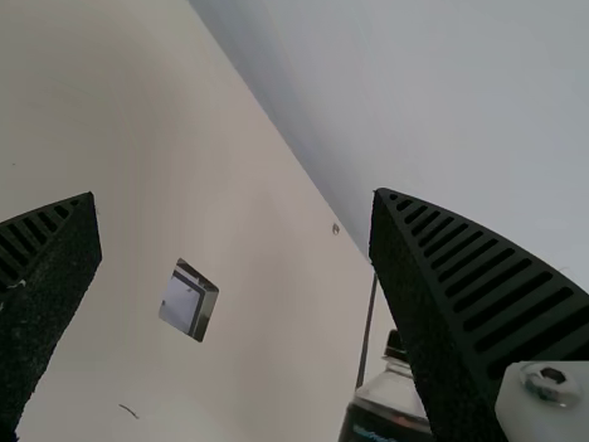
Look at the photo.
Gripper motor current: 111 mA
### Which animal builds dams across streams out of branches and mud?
Beavers build dams across streams out of branches and mud.

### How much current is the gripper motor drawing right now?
The gripper motor is drawing 111 mA.

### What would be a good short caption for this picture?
Gripper open above a pale surface

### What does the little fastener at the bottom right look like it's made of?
It looks like it's made of shiny metal.

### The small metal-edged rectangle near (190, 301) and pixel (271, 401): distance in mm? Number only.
164

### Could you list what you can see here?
I can see two black ridged gripper fingers, a pale surface, a small shiny-edged square, a bottle with a dark label, a thin dark line and a white piece with a metal screw.

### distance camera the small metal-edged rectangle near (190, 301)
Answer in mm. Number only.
401

